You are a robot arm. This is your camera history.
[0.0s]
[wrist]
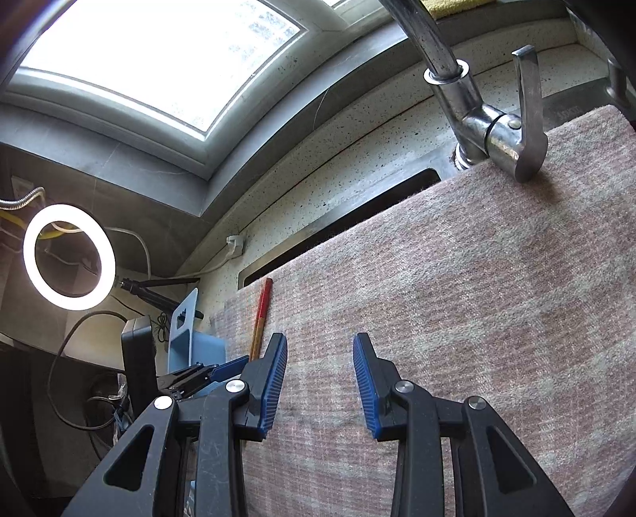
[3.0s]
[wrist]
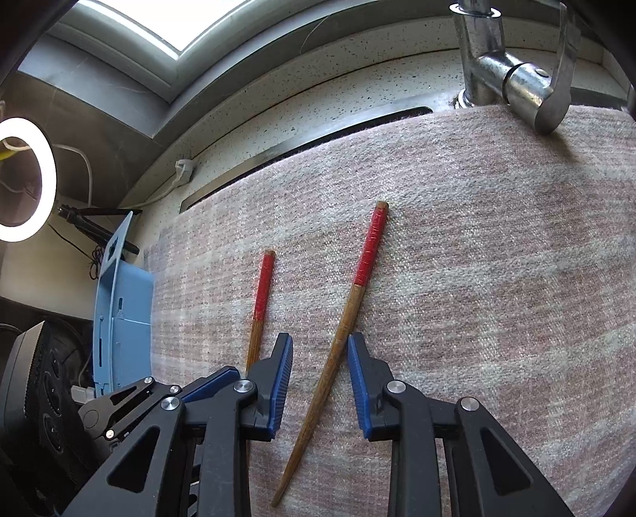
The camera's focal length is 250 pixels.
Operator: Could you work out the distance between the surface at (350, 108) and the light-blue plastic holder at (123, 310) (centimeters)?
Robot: roughly 34.1 centimetres
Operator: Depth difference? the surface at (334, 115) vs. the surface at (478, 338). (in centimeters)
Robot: roughly 12.6 centimetres
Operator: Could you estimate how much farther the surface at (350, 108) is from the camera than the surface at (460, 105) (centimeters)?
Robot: roughly 6.2 centimetres
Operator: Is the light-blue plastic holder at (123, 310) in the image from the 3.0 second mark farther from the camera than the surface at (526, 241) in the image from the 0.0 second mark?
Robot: yes
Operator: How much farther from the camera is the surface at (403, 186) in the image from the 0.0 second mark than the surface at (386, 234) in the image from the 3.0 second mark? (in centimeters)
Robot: 10.8 centimetres
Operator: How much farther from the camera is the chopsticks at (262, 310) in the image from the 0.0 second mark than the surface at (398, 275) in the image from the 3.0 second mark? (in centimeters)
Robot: 16.3 centimetres
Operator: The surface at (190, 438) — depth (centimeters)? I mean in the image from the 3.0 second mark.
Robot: roughly 6.3 centimetres
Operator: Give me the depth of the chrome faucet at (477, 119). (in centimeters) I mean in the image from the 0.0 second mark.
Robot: roughly 12.0 centimetres
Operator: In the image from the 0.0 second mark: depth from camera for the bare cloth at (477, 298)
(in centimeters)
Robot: roughly 13.1 centimetres
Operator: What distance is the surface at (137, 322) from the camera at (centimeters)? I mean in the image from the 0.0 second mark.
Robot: roughly 16.0 centimetres
